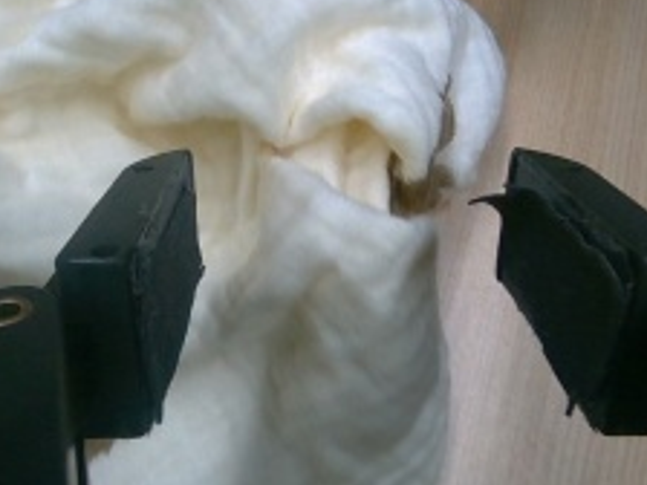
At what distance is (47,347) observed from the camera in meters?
0.064

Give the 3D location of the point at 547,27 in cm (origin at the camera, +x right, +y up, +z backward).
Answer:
(7.0, 6.7, -19.4)

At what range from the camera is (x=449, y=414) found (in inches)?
5.62

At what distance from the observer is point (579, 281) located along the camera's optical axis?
3.21 inches

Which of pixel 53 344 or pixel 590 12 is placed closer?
pixel 53 344

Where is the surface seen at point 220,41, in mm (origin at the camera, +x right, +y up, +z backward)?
(-17, 33, -102)

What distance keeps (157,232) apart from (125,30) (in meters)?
0.043

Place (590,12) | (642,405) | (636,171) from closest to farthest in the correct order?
(642,405) < (636,171) < (590,12)

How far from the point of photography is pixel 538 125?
0.179m

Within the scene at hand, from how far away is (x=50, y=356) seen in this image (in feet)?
0.207

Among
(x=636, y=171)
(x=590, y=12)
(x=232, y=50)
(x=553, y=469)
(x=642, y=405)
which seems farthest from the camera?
(x=590, y=12)

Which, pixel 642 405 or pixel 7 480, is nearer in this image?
pixel 7 480

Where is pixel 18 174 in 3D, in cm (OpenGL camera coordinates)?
(-5.5, 1.2, -11.1)

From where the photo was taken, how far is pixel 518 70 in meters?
0.186

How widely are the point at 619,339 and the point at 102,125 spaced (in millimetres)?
93

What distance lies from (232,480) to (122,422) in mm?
64

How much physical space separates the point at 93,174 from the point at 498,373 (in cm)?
10.1

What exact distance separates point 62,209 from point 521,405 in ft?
0.359

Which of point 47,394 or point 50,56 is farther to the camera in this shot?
point 50,56

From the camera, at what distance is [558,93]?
0.185m

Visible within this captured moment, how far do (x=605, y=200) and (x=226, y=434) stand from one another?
0.086 metres

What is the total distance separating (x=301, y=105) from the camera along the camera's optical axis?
10.4 cm

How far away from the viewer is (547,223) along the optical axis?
0.089 meters
